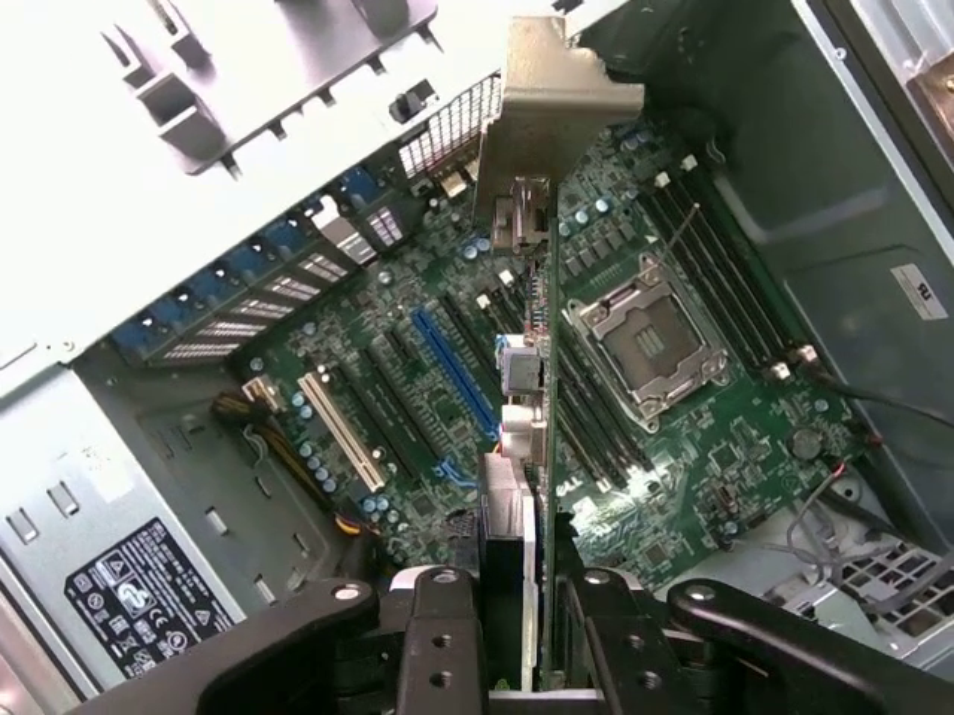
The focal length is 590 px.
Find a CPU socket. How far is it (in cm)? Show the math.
Pixel: (653, 349)
Endpoints: (615, 289), (686, 396)
Size in the image = √((686 − 615)² + (396 − 289)²) = 128 px
Actual size ≈ 8.3 cm
Depth = focal length × actual size / size in the image = 590 × 8.3 / 128 = 38.3 cm
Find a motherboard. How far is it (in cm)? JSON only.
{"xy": [693, 431], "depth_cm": 38.6}
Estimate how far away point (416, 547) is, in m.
0.385
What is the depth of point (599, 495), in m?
0.386
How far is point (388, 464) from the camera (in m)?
0.382
